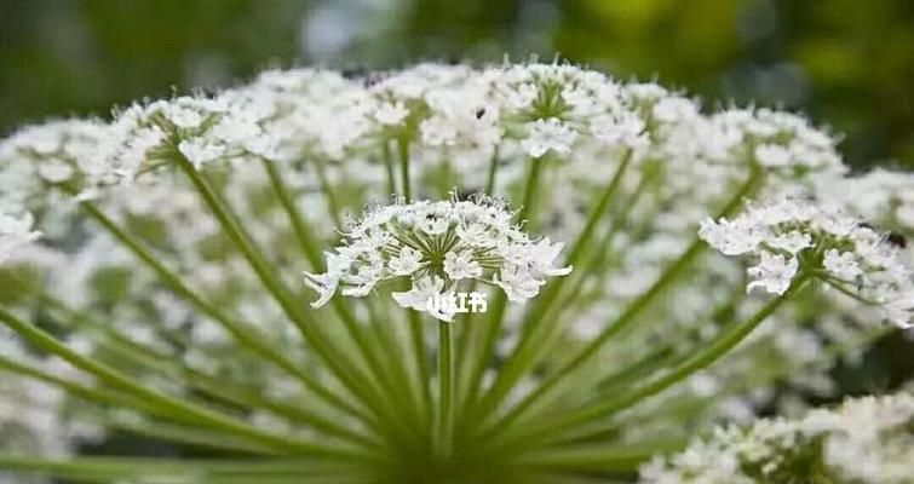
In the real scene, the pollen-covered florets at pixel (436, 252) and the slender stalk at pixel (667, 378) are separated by 8 cm, point to point.
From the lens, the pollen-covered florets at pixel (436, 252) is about 41 cm away.
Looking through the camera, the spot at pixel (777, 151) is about 51 cm away.
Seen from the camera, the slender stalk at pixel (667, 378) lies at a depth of 46 cm.
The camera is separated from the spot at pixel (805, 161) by 51 cm.
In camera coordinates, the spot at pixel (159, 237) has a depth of 56 cm.
